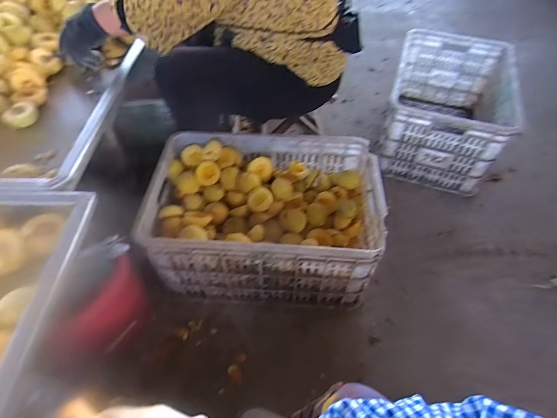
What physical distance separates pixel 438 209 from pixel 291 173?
0.654 meters

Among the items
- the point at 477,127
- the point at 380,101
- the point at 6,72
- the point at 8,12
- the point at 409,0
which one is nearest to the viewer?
the point at 6,72

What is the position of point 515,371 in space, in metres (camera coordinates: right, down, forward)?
(0.617, 0.424, 0.864)

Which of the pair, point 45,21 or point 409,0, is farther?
point 409,0

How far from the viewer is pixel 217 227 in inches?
32.43

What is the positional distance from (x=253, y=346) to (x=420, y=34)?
120.2 centimetres

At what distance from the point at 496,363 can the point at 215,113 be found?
1027 millimetres

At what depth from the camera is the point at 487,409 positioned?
0.875ft

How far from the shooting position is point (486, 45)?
1238mm

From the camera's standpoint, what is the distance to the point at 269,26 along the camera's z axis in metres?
0.812

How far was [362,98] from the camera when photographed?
1.493 metres

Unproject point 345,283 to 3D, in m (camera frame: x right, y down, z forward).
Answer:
(0.160, 0.178, 0.795)

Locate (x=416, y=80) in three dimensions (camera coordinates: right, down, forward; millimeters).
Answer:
(557, -520, 1374)

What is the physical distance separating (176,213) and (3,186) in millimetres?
325

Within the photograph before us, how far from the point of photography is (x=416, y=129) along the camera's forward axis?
3.337 ft

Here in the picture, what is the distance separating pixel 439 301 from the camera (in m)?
0.936

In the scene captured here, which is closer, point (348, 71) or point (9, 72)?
point (9, 72)

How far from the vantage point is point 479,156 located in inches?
41.86

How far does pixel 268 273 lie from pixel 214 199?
0.243 meters

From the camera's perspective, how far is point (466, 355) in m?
0.923

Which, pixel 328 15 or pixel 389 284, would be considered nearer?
pixel 328 15

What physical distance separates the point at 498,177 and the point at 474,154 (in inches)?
12.73

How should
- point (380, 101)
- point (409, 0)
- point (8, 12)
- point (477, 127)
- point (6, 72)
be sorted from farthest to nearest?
1. point (409, 0)
2. point (380, 101)
3. point (477, 127)
4. point (8, 12)
5. point (6, 72)
